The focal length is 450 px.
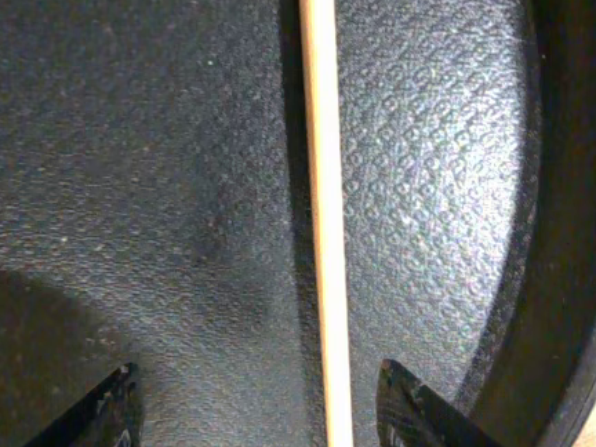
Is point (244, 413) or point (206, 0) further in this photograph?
point (244, 413)

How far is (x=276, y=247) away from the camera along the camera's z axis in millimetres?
115

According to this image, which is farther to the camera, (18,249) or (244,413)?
(244,413)

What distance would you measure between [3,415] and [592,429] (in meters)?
0.183

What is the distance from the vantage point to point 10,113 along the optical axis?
97 mm

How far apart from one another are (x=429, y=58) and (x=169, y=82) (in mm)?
61

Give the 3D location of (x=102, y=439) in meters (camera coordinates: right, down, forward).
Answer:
(-0.032, 0.035, 0.070)

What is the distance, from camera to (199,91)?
4.01 inches

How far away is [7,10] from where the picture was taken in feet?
0.299

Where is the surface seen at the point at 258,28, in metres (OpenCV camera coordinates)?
(-0.009, -0.044, 0.100)

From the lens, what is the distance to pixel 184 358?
12.1 cm

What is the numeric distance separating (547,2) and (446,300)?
0.075 meters

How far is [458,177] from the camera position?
11.7 cm

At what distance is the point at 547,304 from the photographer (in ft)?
0.406

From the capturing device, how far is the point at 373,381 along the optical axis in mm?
131

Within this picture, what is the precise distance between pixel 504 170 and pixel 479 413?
0.073 m

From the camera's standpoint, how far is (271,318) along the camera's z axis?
0.121 m

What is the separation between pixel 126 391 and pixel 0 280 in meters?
0.053

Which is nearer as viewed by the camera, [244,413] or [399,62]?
[399,62]

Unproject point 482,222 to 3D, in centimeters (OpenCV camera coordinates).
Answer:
(4.8, 0.0, 12.1)

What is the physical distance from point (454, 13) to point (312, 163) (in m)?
0.047
